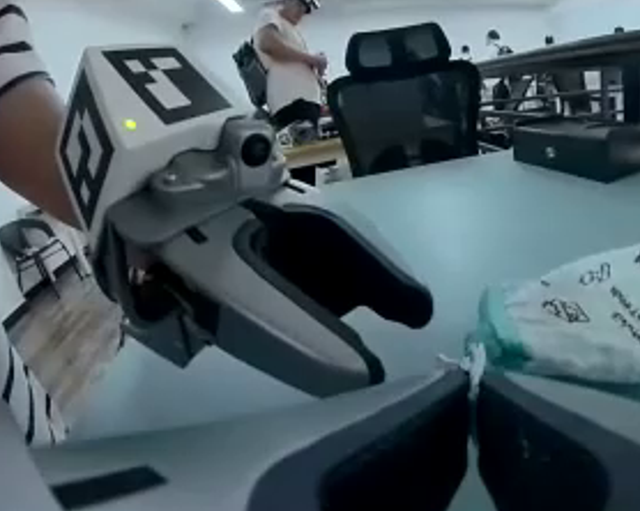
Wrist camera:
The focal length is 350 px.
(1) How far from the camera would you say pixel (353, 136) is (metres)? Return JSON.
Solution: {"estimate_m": 1.180}
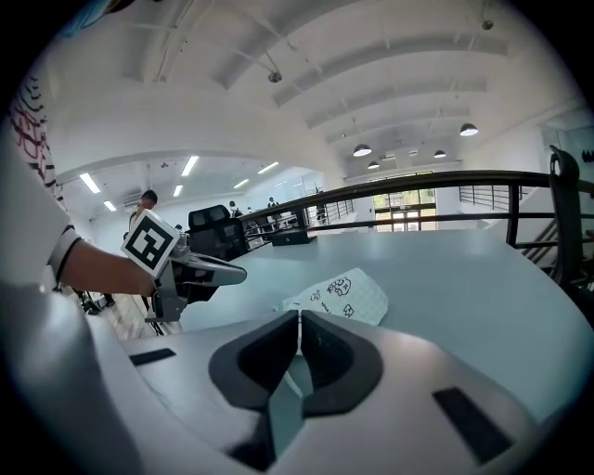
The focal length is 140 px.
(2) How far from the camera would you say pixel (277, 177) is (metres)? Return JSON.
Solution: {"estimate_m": 5.532}
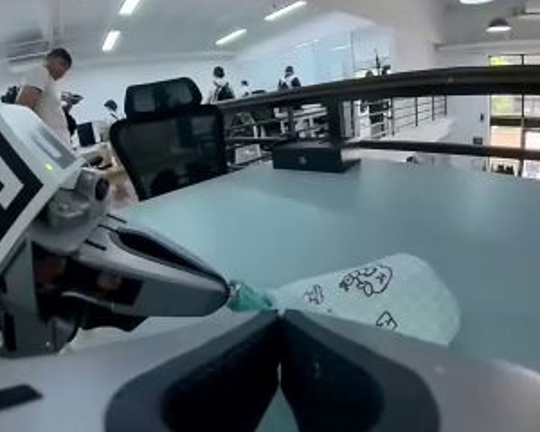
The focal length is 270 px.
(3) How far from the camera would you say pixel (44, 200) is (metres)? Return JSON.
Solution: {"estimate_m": 0.114}
